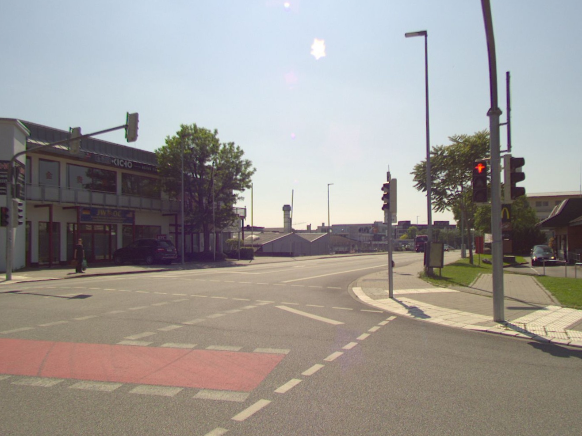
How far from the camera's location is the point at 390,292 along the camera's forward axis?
12.6m

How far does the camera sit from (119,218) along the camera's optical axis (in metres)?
32.0

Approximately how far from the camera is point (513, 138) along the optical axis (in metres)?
8.22

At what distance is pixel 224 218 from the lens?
35842 mm

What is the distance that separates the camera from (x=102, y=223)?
32660mm

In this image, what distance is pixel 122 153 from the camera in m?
34.6

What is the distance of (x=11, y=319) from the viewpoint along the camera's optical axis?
8.16 metres

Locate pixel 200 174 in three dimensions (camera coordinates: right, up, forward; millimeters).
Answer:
(-7702, 3597, 37813)

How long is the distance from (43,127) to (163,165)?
352 inches

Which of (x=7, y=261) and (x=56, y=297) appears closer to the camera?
(x=56, y=297)

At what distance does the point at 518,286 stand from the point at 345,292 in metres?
5.43

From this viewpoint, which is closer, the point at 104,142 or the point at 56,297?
the point at 56,297

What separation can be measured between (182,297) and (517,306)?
805cm

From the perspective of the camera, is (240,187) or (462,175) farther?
(240,187)

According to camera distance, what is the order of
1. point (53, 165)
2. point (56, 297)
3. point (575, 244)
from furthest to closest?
point (575, 244) > point (53, 165) > point (56, 297)

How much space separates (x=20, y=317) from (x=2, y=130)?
1862cm

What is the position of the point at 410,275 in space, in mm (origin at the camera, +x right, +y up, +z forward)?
(4738, -2221, 17379)

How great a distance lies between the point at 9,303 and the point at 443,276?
43.7 feet

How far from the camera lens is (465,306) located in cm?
978

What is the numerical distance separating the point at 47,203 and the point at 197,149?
1307 centimetres

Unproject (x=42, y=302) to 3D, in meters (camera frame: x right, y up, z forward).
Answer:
(-5.84, -1.93, 10.39)

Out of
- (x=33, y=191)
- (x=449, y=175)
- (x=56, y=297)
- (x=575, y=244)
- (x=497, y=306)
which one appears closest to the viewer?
(x=497, y=306)

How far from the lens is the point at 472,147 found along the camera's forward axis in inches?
1116
